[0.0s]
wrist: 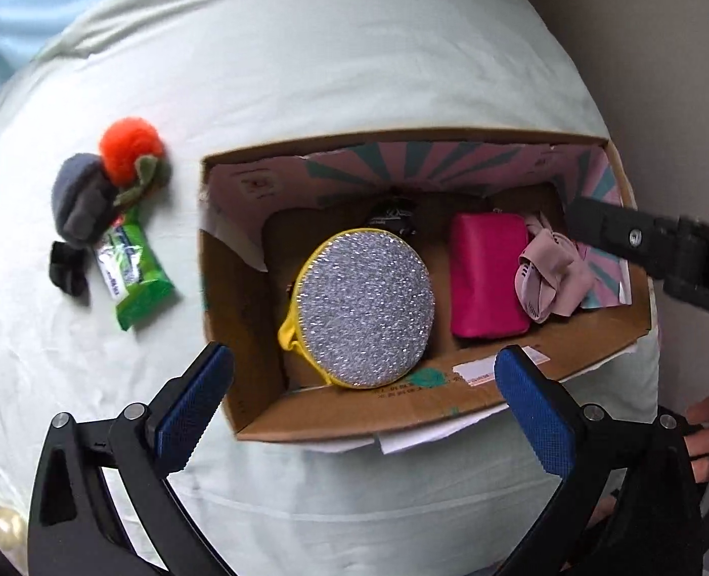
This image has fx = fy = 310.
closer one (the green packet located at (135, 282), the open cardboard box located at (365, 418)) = The open cardboard box.
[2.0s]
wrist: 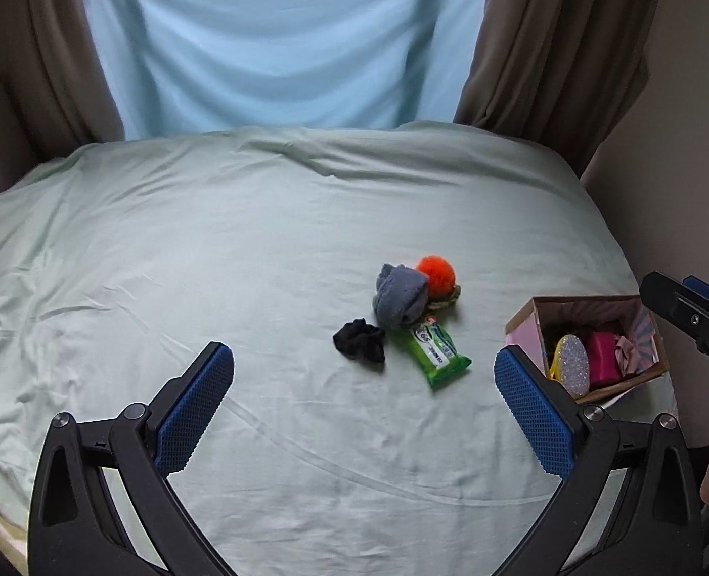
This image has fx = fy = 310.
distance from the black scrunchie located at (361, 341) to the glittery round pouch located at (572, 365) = 33.8 cm.
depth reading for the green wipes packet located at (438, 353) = 44.2 cm.
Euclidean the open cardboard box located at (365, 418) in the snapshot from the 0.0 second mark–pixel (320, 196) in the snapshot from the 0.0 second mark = 16.2 cm.
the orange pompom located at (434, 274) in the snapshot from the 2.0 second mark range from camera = 47.7 cm.
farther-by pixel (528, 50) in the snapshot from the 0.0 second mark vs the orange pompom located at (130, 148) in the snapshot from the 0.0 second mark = 5.9 cm.
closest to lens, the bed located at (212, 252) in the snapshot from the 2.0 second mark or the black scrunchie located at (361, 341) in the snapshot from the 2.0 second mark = The black scrunchie.
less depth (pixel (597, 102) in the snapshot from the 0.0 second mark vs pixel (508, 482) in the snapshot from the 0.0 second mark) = Pixel (508, 482) in the snapshot from the 0.0 second mark.
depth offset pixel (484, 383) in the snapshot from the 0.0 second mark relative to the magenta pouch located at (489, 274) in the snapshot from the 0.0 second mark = -3.7 cm.
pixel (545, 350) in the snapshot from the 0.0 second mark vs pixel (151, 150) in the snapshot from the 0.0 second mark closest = Pixel (545, 350) in the snapshot from the 0.0 second mark.
